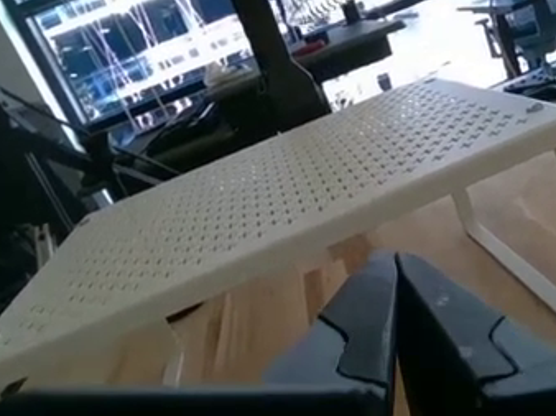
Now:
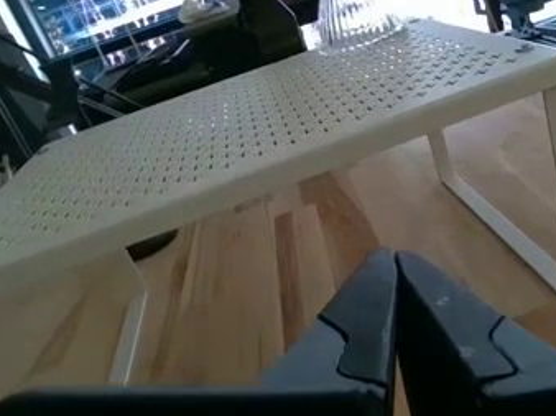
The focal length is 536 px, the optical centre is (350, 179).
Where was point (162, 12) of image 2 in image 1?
[186, 73]
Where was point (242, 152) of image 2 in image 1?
[273, 219]
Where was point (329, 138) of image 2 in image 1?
[355, 204]
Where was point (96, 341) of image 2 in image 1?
hidden
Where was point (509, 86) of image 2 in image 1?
[521, 146]
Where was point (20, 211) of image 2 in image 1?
[68, 283]
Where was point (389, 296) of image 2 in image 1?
on the gripper
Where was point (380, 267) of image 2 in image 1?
on the gripper
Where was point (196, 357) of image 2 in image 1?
out of view
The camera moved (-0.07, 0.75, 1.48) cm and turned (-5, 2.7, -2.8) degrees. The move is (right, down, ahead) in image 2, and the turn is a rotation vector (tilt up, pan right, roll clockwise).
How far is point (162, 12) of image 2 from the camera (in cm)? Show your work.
Match in image 1: (186, 73)
Lens distortion: small
With the camera's turn undone = (186, 73) rotated by (5, -2.7, 2.8) degrees = (161, 12)
Disparity in x = 161 - 162 = -1 px, too small to triangulate
Estimated depth ≈ 338.2 cm
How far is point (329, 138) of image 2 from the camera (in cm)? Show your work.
Match in image 1: (355, 204)
Lens distortion: small
With the camera's turn undone = (355, 204) rotated by (5, -2.7, 2.8) degrees = (330, 157)
Disparity in y = 157 - 138 = 19 px
Pixels from centre = 157 - 179 = -22 px
Depth = (focal length * move down - pixels from centre * move ahead) / disparity = (536 * 0.75 - (-22) * 1.48) / 19 = (402 - (-32.56)) / 19 = 434.56 / 19 = 22.9 cm
